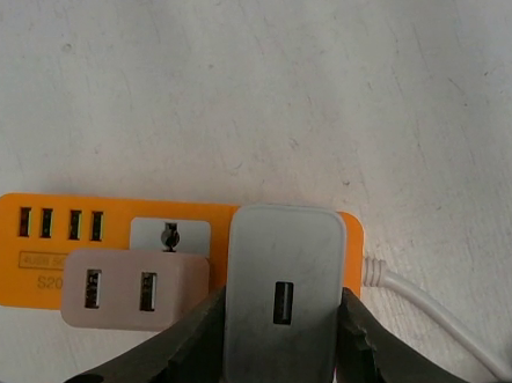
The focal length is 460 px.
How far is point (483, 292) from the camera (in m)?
0.216
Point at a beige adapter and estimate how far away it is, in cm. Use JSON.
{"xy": [134, 289], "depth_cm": 14.3}
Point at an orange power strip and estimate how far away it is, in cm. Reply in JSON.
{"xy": [7, 285], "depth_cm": 18.9}
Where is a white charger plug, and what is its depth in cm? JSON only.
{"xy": [285, 299], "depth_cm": 12.3}
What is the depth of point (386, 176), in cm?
21.9
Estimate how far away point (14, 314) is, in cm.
22.1
